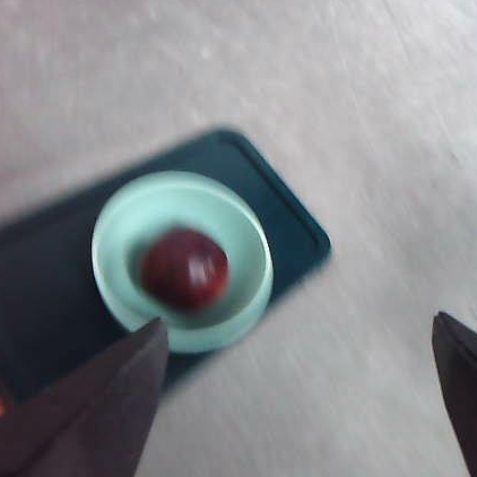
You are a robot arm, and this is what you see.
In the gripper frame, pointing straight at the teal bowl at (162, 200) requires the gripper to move down.
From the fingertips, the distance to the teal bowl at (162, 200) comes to 0.288 m.
